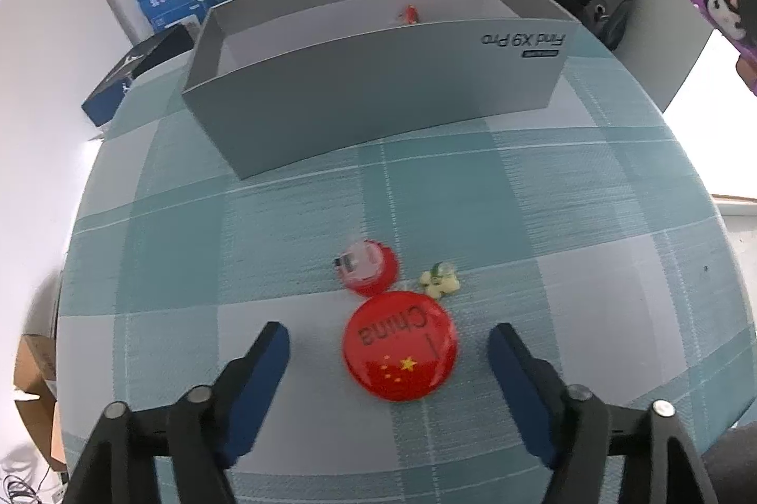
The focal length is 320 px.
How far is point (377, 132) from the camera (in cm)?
15.4
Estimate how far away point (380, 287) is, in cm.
12.4
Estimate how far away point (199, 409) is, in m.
0.062
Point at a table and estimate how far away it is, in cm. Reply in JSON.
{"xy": [572, 215], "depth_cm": 13.7}
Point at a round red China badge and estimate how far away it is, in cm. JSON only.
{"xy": [400, 346], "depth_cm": 11.4}
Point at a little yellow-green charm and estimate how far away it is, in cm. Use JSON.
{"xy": [439, 280], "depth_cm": 12.3}
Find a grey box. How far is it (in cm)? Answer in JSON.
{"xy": [372, 89], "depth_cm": 12.8}
